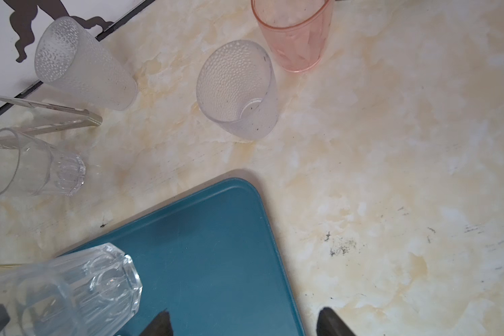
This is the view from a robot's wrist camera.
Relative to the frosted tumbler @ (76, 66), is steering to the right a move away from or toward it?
away from

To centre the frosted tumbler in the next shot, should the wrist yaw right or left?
left

